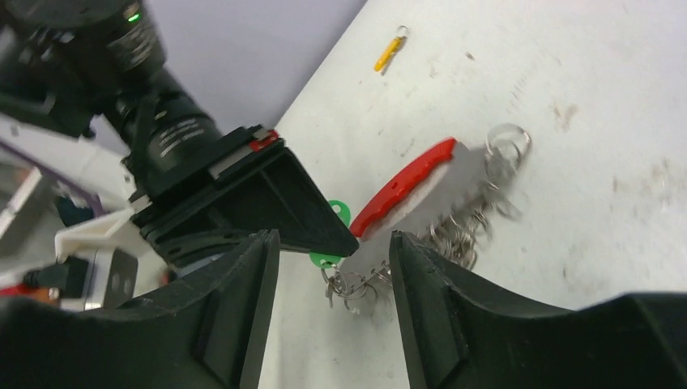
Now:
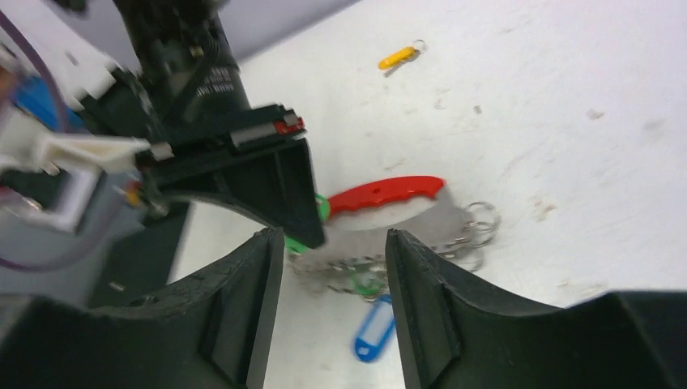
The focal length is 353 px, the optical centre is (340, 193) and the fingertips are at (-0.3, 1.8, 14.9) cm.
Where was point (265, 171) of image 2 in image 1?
[262, 194]
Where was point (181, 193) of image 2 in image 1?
[180, 240]
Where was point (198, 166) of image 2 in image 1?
[188, 209]
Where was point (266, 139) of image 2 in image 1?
[243, 161]
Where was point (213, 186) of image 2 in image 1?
[212, 225]
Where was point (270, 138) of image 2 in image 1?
[248, 159]
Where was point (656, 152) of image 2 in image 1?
out of view
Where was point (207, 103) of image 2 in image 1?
[180, 152]
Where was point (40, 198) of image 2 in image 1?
[59, 285]
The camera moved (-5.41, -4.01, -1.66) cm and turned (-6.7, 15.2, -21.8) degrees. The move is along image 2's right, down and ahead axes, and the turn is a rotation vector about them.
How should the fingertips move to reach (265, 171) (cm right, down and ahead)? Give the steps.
In image 1: (262, 194)
Lens distortion: small
With the camera's turn undone = (262, 194) rotated by (6.7, -15.2, 21.8) degrees = (170, 100)
Parallax in x = 170 - 265 = -95 px
Pixels from centre = 170 - 340 = -170 px
Depth = (focal length · move right - pixels from centre · move ahead) / parallax = (353 · (-5.41) - (-170) · (-1.66)) / (-95) = (-1909.73 - 282.2) / (-95) = -2191.93 / (-95) = 23.1 cm
Right of the camera = (x - centre x) · depth / focal length = (265 - 340) · 23.1 / 353 = -4.9 cm
Down from the camera = (y - centre y) · depth / focal length = (171 - 193) · 23.1 / 353 = -1.4 cm
From the fingertips = (right, down, depth) - fingertips = (-4.9, -1.4, 23.1) - (-0.3, 1.8, 14.9) = (-4.6, -3.2, 8.2) cm
Would closing now pinch that exact spot? no
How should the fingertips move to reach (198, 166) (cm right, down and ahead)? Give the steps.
In image 1: (188, 209)
Lens distortion: small
With the camera's turn undone = (188, 209) rotated by (6.7, -15.2, 21.8) degrees = (74, 79)
Parallax in x = 74 - 198 = -124 px
Pixels from centre = 74 - 340 = -266 px
Depth = (focal length · move right - pixels from centre · move ahead) / parallax = (353 · (-5.41) - (-266) · (-1.66)) / (-124) = (-1909.73 - 441.56) / (-124) = -2351.29 / (-124) = 19.0 cm
Right of the camera = (x - centre x) · depth / focal length = (198 - 340) · 19.0 / 353 = -7.6 cm
Down from the camera = (y - centre y) · depth / focal length = (166 - 193) · 19.0 / 353 = -1.5 cm
From the fingertips = (right, down, depth) - fingertips = (-7.6, -1.5, 19.0) - (-0.3, 1.8, 14.9) = (-7.3, -3.3, 4.1) cm
Would closing now pinch that exact spot? no
